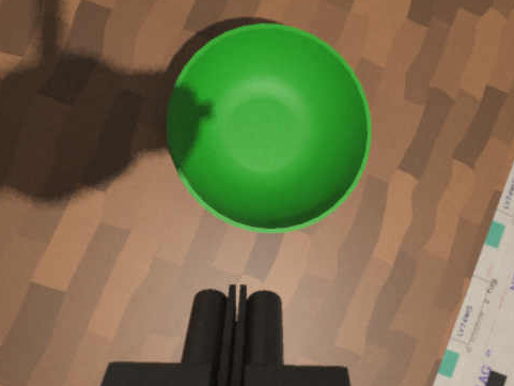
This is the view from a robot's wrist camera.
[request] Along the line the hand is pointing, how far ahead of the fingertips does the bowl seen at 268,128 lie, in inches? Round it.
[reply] 9in
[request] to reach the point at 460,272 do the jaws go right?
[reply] yes
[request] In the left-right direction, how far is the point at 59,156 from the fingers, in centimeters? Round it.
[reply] left: 14cm
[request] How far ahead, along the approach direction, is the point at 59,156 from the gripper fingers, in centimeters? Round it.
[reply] 19cm
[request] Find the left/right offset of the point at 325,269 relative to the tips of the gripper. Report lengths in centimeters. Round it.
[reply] right: 5cm
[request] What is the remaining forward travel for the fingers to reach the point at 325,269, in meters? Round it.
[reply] 0.18m
